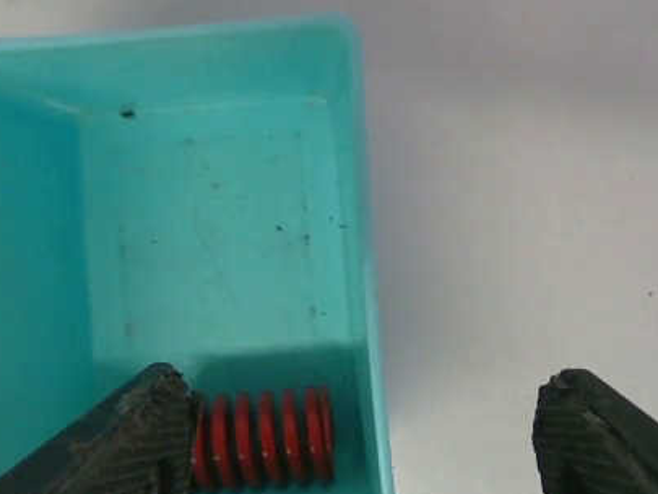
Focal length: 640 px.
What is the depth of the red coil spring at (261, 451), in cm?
20.2
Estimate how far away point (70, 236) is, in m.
0.22
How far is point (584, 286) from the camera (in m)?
0.23
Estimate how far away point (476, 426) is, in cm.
22.8
